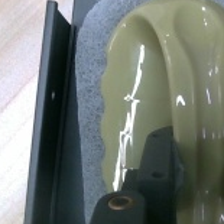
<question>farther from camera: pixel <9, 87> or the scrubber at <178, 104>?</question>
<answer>pixel <9, 87></answer>
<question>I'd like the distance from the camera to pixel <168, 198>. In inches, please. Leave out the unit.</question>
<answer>2.8</answer>
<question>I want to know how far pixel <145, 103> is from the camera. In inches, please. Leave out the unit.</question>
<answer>4.1</answer>
